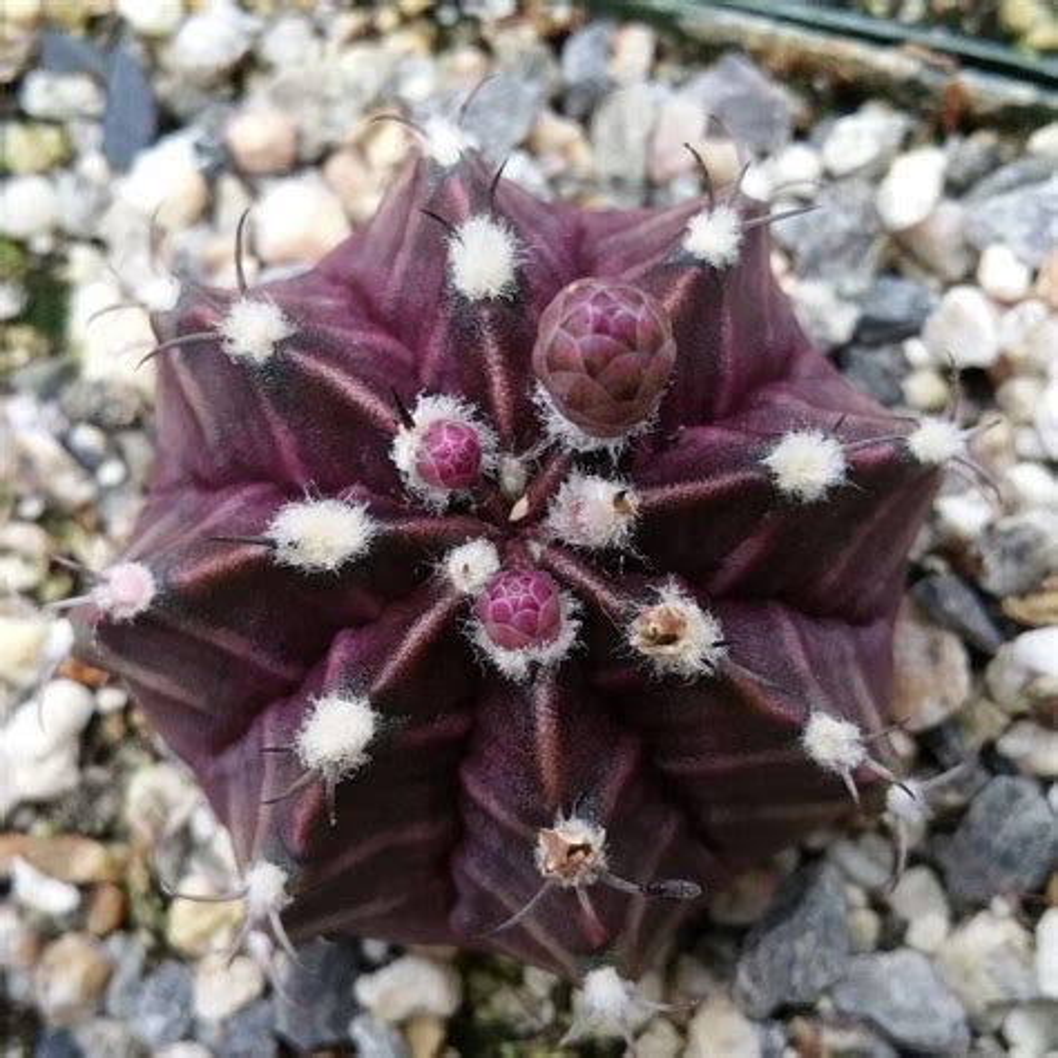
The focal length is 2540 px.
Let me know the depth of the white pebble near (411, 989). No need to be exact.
19 cm.
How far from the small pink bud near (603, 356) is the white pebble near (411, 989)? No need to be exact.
7 cm.
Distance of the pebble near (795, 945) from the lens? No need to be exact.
19 cm.
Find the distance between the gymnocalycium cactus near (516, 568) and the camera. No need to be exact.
15 cm.
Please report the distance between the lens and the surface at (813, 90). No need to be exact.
22 cm.
